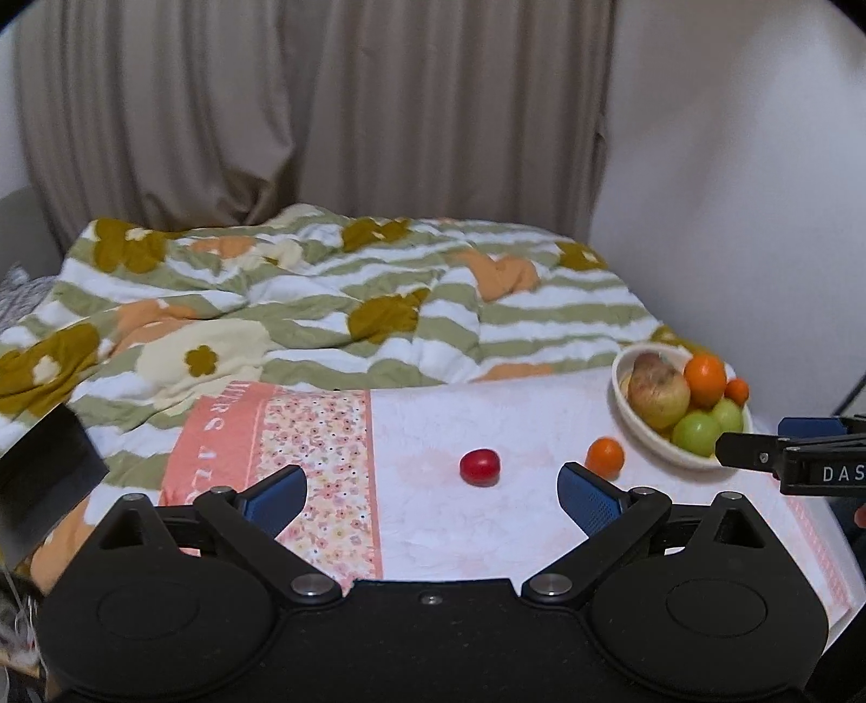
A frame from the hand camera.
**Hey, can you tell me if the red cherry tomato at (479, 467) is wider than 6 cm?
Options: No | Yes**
No

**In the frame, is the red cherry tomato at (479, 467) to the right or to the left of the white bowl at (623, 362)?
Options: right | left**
left

